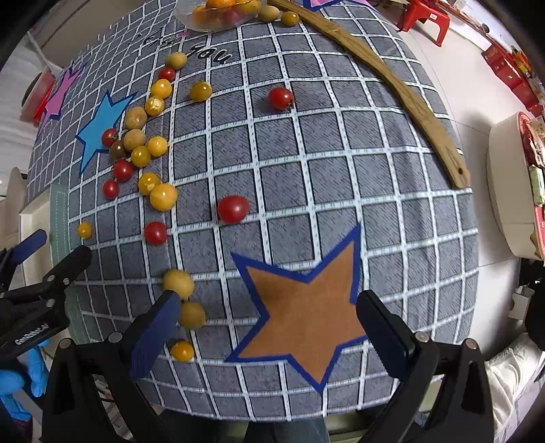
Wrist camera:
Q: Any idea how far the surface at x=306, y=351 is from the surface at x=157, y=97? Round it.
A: 32 cm
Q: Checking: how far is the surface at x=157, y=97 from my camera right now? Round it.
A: 18 cm
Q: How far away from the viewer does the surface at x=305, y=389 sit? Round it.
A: 18 cm
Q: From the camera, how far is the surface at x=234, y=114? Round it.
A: 19 cm
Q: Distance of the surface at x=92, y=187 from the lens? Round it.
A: 21 cm
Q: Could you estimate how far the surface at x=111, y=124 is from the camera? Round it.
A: 20 cm
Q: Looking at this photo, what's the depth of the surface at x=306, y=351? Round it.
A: 18 cm
